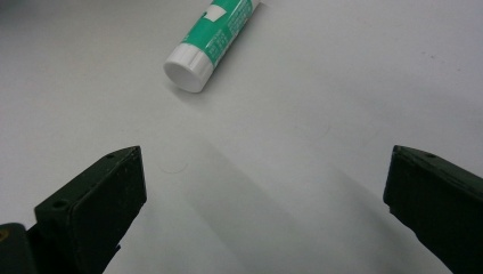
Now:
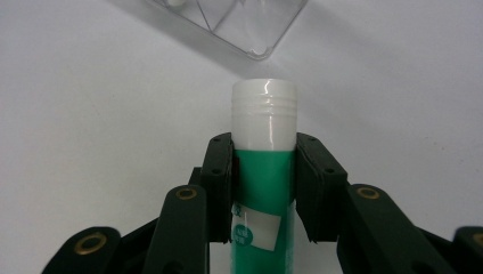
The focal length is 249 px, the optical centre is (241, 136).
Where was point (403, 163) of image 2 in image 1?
[337, 32]
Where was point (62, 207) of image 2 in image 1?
[44, 49]
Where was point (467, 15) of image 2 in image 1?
out of view
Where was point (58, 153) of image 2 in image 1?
[60, 18]
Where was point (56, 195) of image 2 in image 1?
[44, 42]
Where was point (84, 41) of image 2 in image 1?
out of view
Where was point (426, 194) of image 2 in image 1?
[353, 51]
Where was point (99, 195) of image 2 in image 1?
[80, 43]
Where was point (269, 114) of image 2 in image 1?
out of view
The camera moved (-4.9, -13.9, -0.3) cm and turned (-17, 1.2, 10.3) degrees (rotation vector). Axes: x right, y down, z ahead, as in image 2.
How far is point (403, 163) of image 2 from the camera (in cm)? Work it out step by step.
Same point in image 1: (337, 32)
Lens distortion: small
With the camera's turn undone = (337, 32) rotated by (17, -1.2, -10.3) degrees = (319, -89)
Parallax in y = -89 − 163 = -252 px
Pixels from centre = -89 − 136 = -225 px
Depth = (focal length × move down − pixels from centre × move ahead) / parallax = (249 × (-13.9) − (-225) × (-0.3)) / (-252) = (-3461.1 − 67.5) / (-252) = -3528.6 / (-252) = 14.0 cm
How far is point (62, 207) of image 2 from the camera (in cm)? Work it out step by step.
Same point in image 1: (44, 49)
Lens distortion: small
With the camera's turn undone = (44, 49) rotated by (17, -1.2, -10.3) degrees = (-16, -2)
Parallax in y = -2 − 207 = -209 px
Pixels from centre = -2 − 136 = -138 px
Depth = (focal length × move down − pixels from centre × move ahead) / parallax = (249 × (-13.9) − (-138) × (-0.3)) / (-209) = (-3461.1 − 41.4) / (-209) = -3502.5 / (-209) = 16.8 cm
